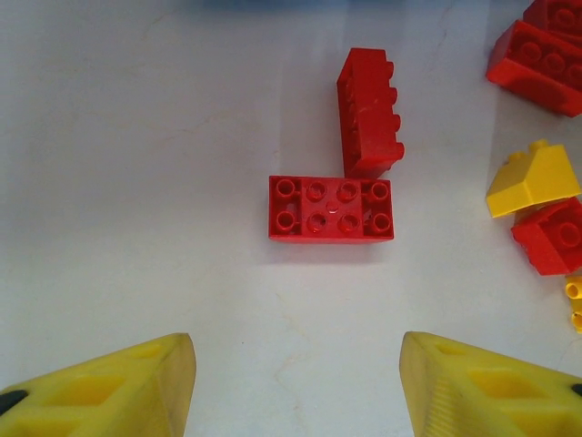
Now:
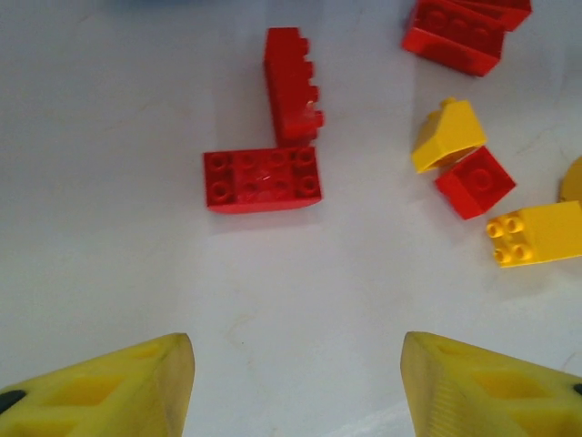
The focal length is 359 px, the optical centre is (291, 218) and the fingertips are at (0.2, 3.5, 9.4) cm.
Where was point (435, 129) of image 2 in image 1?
[523, 174]
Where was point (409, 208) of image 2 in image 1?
[481, 257]
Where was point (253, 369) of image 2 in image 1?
[299, 415]
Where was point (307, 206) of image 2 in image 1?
[376, 245]
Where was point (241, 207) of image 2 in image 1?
[305, 240]
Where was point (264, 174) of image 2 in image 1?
[333, 206]
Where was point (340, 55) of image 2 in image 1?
[419, 81]
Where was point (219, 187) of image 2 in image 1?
[284, 215]
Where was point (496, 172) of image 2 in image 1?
out of view
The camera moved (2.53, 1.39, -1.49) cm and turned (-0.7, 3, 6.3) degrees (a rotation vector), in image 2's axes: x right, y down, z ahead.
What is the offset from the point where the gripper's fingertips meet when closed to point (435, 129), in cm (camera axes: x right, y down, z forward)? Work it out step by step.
Match in image 1: (523, 174)
Lens distortion: small
With the camera's turn undone = (523, 174) rotated by (0.7, -3, -6.3) degrees = (491, 148)
Parallax in x = 491 - 435 = 56 px
Pixels from centre = 491 - 291 = 200 px
Depth = (focal length * move right - pixels from centre * move ahead) / parallax = (359 * 2.53 - 200 * (-1.49)) / 56 = (908.27 - (-298)) / 56 = 1206.27 / 56 = 21.5 cm
Right of the camera = (x - centre x) * depth / focal length = (435 - 291) * 21.5 / 359 = 8.6 cm
Down from the camera = (y - centre y) * depth / focal length = (129 - 218) * 21.5 / 359 = -5.3 cm
Offset = (right, down, depth) - fingertips = (8.6, -5.3, 21.5) - (0.2, 3.5, 9.4) = (8.4, -8.8, 12.1) cm
Is that point where the fingertips would close? no
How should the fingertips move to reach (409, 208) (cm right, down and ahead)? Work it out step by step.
Match in image 1: (481, 257)
Lens distortion: small
With the camera's turn undone = (481, 257) rotated by (0.7, -3, -6.3) degrees = (460, 232)
Parallax in x = 460 - 409 = 51 px
Pixels from centre = 460 - 291 = 169 px
Depth = (focal length * move right - pixels from centre * move ahead) / parallax = (359 * 2.53 - 169 * (-1.49)) / 51 = (908.27 - (-251.81)) / 51 = 1160.08 / 51 = 22.7 cm
Right of the camera = (x - centre x) * depth / focal length = (409 - 291) * 22.7 / 359 = 7.5 cm
Down from the camera = (y - centre y) * depth / focal length = (208 - 218) * 22.7 / 359 = -0.6 cm
Offset = (right, down, depth) - fingertips = (7.5, -0.6, 22.7) - (0.2, 3.5, 9.4) = (7.3, -4.1, 13.3) cm
Is that point where the fingertips would close? no
